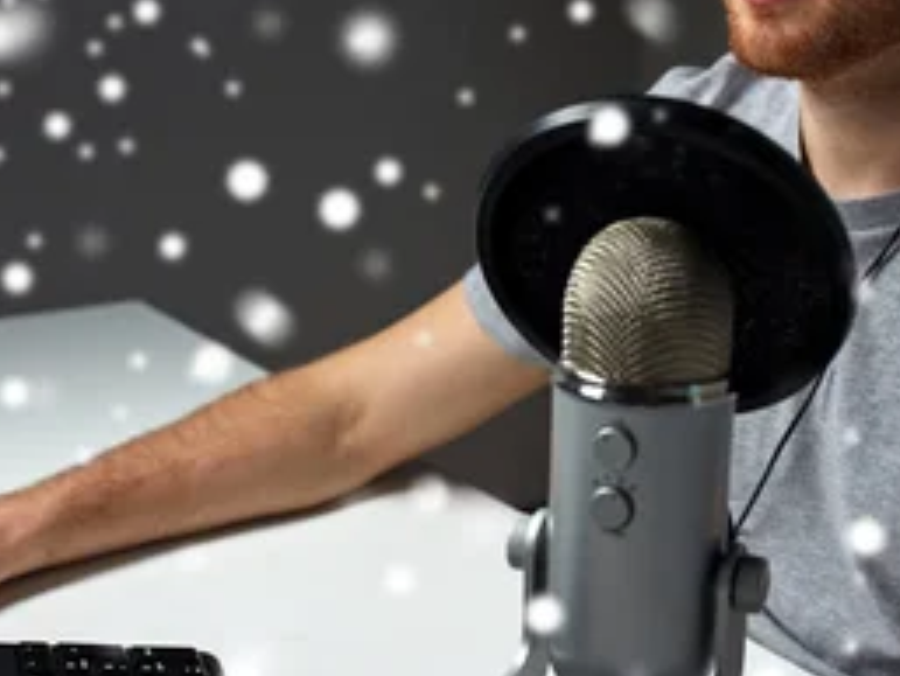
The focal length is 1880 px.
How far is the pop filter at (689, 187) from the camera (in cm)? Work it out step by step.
Endpoints: (475, 258), (854, 258)
Actual span ≈ 14.8 cm
Apparent span = 854 − 475 = 379 px
Depth = focal length × actual span ÷ apparent span = 1880 × 14.8 ÷ 379 = 73.4 cm
